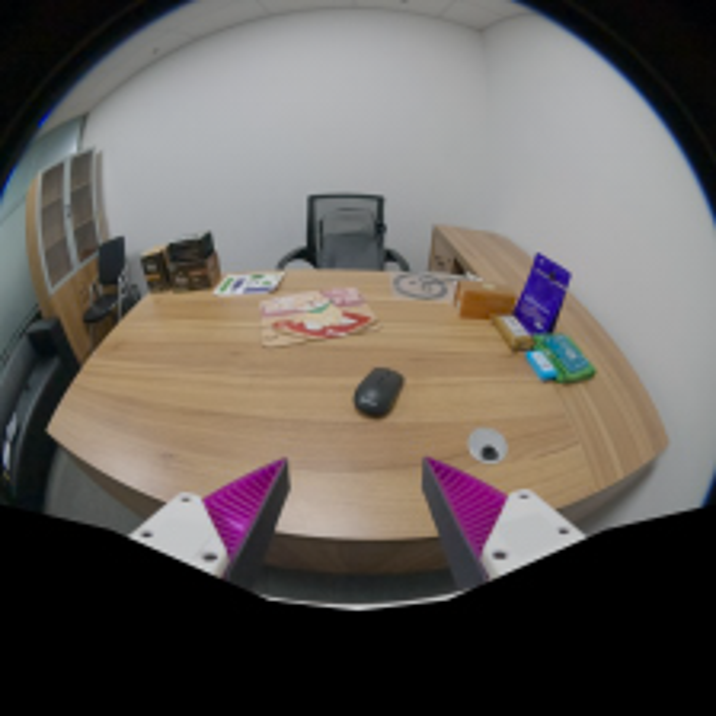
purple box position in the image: (541, 292)
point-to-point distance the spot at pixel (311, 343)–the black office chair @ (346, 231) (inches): 38.0
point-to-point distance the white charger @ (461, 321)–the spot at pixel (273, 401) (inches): white charger not visible
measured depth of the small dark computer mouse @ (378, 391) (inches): 16.9
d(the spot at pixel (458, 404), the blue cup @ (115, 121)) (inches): blue cup not visible
